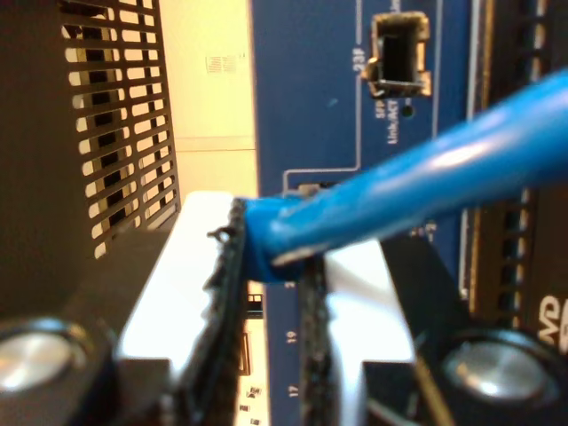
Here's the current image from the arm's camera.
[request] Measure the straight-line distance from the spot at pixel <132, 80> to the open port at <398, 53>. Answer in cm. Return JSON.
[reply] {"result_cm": 37.0}
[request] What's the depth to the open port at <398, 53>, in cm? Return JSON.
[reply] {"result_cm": 11.0}
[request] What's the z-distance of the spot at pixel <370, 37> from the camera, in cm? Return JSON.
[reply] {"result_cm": 11.0}
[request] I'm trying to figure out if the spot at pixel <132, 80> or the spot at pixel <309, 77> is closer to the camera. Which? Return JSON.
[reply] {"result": "spot at pixel <309, 77>"}
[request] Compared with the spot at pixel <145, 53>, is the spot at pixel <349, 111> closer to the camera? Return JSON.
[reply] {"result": true}
